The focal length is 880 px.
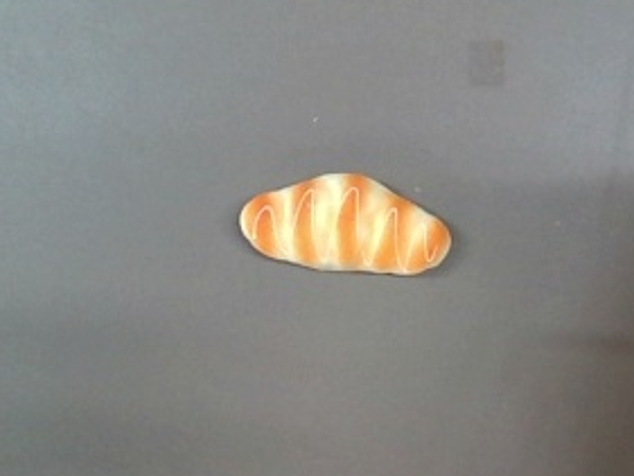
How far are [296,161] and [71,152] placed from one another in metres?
0.152

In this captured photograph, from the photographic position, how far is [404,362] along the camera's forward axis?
0.593 meters

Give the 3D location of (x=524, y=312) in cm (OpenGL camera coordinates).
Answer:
(14.1, -5.1, -58.2)

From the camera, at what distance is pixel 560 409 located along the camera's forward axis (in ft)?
1.906

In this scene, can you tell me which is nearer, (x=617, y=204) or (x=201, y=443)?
(x=617, y=204)

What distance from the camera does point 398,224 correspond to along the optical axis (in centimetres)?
56.0

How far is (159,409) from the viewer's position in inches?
24.29

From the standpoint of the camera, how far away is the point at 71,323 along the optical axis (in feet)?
2.041

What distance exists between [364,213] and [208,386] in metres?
0.167

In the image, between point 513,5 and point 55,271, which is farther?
point 55,271

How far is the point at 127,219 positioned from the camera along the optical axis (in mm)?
614

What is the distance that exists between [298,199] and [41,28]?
0.689 feet

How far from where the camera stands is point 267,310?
60.4 centimetres

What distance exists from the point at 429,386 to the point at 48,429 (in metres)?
0.268

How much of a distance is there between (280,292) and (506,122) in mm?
190

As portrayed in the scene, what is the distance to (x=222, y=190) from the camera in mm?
605

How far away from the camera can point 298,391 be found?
0.604 meters

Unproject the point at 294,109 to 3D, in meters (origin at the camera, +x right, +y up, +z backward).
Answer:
(-0.013, 0.085, -0.596)

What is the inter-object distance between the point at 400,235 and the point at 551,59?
0.155 meters

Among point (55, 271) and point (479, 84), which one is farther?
point (55, 271)

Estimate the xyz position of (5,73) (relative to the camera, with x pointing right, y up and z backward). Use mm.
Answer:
(-205, 108, -620)
